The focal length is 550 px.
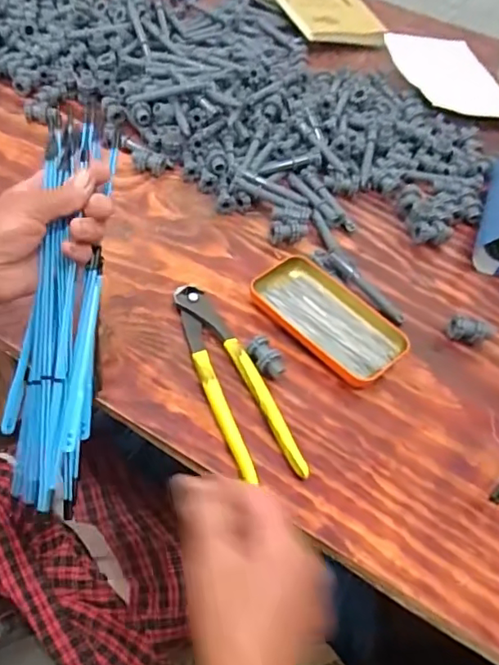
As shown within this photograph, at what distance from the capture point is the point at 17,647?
52.2 cm

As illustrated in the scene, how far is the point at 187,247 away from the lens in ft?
1.962

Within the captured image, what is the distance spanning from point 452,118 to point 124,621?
0.743 m

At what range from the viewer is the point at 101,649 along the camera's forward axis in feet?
1.650

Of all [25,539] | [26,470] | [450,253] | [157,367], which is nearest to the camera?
[26,470]

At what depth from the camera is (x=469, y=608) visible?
0.421 meters

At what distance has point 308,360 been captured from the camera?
53.3 centimetres

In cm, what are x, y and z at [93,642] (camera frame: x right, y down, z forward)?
(-15.2, 30.5, 50.4)

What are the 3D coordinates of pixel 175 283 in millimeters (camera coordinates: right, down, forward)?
(-78, -47, 561)

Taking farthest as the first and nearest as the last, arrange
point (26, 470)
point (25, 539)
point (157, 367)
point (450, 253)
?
point (450, 253) → point (25, 539) → point (157, 367) → point (26, 470)

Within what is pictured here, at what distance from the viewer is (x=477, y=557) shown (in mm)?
448

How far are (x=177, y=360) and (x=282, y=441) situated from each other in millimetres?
118

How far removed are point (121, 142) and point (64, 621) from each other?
0.550 m

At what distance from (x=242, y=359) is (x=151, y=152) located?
1.019 feet

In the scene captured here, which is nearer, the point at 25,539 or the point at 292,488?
the point at 292,488

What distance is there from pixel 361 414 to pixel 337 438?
0.037 meters

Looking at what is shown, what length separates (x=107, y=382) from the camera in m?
0.467

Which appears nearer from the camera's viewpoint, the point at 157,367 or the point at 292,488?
the point at 292,488

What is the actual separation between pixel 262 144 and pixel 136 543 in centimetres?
49.7

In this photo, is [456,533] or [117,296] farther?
[117,296]

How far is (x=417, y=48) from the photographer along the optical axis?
37.45 inches

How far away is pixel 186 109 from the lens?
715 mm

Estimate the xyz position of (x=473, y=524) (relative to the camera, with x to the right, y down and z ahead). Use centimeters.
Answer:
(17.0, 15.3, 46.4)
